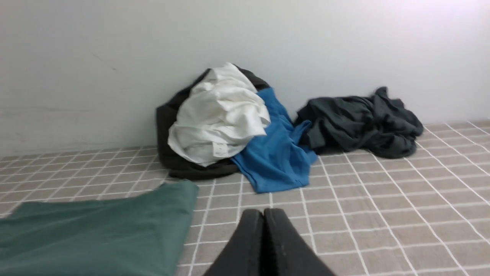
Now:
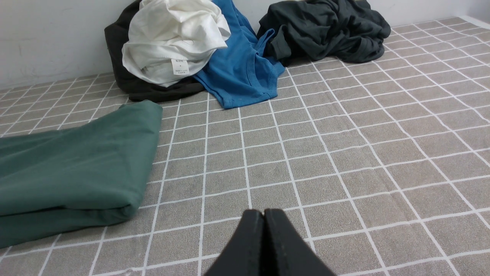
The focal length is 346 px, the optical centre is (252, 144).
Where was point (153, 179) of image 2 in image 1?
[182, 262]
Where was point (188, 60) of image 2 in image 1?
[228, 144]
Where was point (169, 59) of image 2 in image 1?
[211, 142]
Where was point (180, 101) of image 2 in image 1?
[215, 180]
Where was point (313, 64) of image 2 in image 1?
[345, 155]
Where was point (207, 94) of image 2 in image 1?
[241, 176]
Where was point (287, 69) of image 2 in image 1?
[319, 158]
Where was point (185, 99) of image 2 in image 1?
[219, 179]
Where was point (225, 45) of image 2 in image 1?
[264, 133]
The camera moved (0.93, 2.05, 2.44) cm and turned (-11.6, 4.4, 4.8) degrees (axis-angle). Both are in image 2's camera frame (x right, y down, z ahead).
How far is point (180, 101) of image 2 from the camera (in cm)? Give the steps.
In image 1: (215, 180)
Lens distortion: small
With the camera's turn undone = (215, 180) rotated by (11.6, -4.4, -4.8) degrees = (188, 114)
Shift in y = 114 - 101 = 13 px
Pixels from centre = 114 - 144 = -30 px
Depth = (focal length * move down - pixels from centre * move ahead) / shift = (346 * 2.05 - (-30) * 2.44) / 13 = (709.3 - (-73.2)) / 13 = 782.5 / 13 = 60.2 cm
